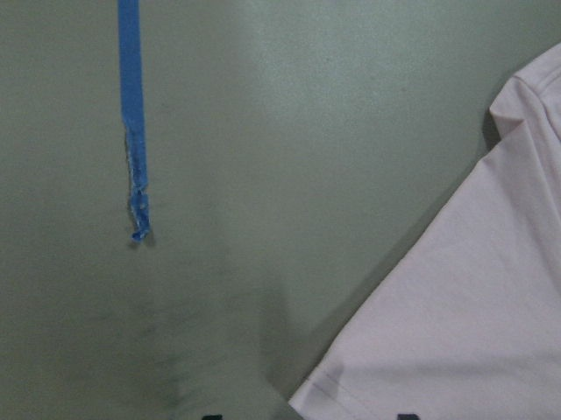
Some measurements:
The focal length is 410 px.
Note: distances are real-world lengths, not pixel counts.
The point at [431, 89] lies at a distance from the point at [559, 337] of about 14.2 centimeters.
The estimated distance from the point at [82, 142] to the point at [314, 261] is 11.9 centimeters.
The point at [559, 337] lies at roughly 20.3 centimeters from the camera.
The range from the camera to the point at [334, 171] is 20.1 centimeters.
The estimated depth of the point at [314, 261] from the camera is 19.2 centimeters.
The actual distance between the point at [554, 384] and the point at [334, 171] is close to 15.1 centimeters.
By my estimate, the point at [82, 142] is 18.4 centimeters from the camera.
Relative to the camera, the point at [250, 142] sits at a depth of 19.6 centimeters.
